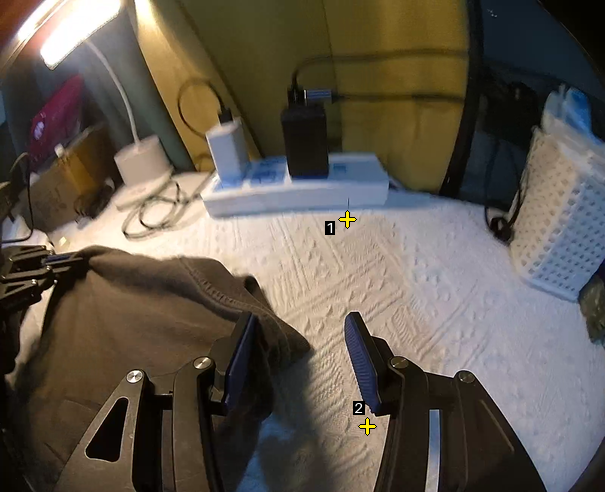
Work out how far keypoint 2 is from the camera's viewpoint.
0.097m

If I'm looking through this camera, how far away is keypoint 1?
0.207m

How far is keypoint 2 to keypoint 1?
0.167m

